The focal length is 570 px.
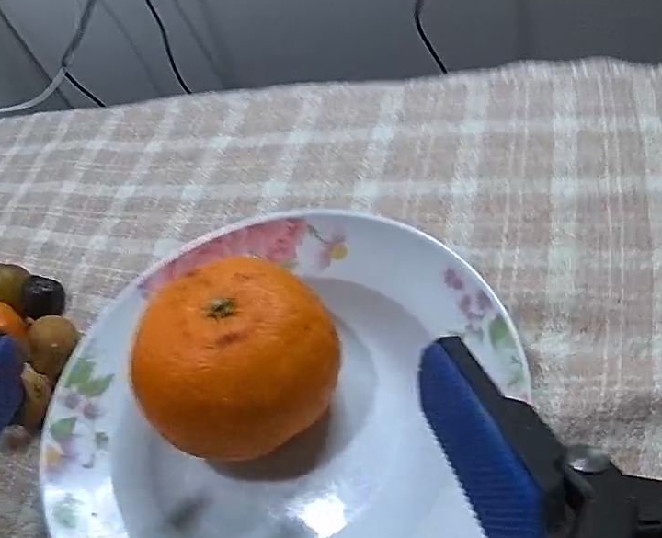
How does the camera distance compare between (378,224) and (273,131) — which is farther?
(273,131)

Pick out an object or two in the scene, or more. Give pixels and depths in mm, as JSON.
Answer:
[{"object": "checked cloth", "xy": [625, 196], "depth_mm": 230}]

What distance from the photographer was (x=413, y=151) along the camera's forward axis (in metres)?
0.28

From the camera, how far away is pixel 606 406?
0.608ft

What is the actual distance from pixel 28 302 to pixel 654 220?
30.7cm

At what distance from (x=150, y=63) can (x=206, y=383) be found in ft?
1.57

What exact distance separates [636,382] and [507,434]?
130 mm

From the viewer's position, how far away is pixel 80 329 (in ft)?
0.88

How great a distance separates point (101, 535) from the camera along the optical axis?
7.02 inches

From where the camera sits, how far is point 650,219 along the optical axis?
0.723ft

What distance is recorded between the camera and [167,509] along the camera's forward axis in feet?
0.65

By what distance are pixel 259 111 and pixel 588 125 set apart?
19.0cm

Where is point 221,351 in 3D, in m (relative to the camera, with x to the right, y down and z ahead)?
(-0.033, 0.026, 0.170)

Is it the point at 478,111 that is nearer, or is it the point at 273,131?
the point at 478,111

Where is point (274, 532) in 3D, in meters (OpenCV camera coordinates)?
(-0.016, 0.095, 0.188)

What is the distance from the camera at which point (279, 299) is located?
18.4 centimetres

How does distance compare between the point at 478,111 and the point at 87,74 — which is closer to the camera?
the point at 478,111

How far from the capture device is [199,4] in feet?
1.54
